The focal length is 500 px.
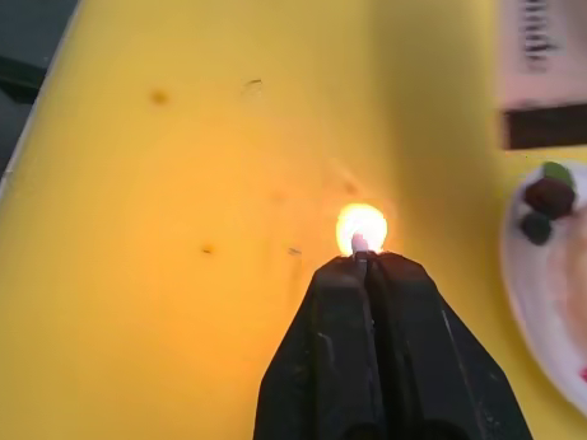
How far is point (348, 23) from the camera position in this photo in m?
0.224

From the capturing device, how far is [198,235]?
6.45 inches

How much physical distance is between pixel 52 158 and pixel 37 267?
0.113 feet

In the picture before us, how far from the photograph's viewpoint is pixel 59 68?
0.167 meters

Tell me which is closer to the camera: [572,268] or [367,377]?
[367,377]

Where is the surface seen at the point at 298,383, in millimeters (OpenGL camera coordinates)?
(1, -22, -66)

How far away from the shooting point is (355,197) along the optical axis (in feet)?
0.623

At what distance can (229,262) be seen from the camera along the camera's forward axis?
165 mm

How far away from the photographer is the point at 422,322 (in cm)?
7.0

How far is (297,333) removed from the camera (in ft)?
0.241

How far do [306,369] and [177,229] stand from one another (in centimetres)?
10.4

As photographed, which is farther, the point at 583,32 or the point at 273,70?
the point at 273,70

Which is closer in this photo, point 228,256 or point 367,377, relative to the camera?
point 367,377

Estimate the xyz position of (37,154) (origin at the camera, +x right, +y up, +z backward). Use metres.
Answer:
(-0.078, 0.020, -0.155)

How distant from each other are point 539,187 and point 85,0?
19.1 centimetres

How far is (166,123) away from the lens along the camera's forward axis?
173 millimetres

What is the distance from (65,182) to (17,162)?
1.4cm
